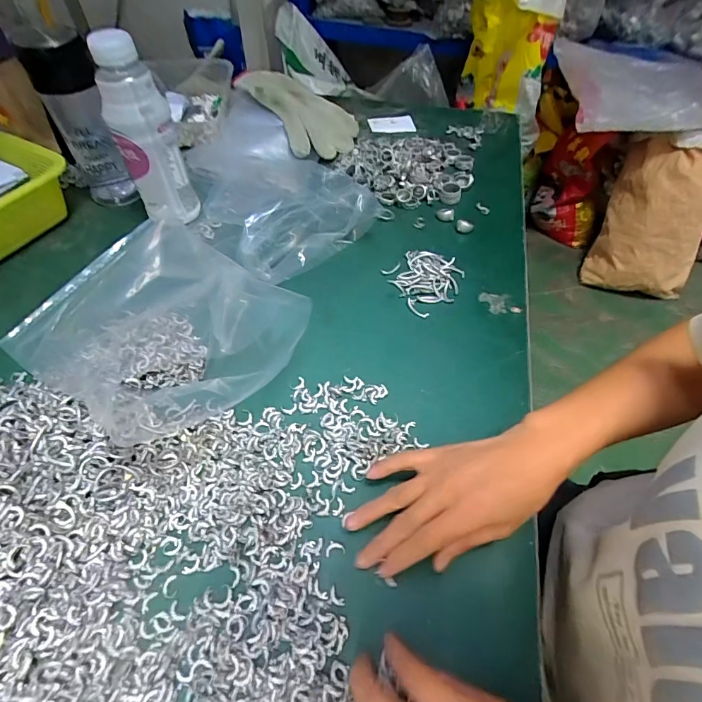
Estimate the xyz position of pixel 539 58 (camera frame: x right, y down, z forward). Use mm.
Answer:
(637, -987, 1377)

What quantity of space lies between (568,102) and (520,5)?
0.512 metres

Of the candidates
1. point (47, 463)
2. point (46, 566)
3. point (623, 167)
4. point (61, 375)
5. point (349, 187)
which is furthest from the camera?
point (623, 167)

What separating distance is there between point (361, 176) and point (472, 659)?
546mm

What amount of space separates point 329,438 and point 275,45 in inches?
55.36

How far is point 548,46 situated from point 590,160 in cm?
39.9

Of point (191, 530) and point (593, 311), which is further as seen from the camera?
point (593, 311)

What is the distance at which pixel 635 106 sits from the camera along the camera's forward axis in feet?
3.907

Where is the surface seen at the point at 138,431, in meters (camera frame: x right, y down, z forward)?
(-0.179, 0.068, 0.344)

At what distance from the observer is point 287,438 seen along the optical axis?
1.151ft

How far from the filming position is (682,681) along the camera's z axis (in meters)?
0.167

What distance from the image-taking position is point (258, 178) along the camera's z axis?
552mm

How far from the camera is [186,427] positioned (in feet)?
1.166

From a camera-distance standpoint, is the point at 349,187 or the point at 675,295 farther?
the point at 675,295

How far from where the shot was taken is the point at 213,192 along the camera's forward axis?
1.831 ft

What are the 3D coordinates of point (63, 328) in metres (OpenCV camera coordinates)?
(-0.292, -0.023, 0.415)

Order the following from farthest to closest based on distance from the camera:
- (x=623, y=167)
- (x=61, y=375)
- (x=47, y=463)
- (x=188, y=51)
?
(x=188, y=51) → (x=623, y=167) → (x=61, y=375) → (x=47, y=463)

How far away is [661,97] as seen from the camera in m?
1.200

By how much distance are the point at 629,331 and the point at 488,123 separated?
1088 mm

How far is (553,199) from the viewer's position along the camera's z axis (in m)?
1.613

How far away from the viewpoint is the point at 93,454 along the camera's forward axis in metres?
0.322

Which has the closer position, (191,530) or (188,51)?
(191,530)

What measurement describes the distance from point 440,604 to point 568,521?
0.148 m
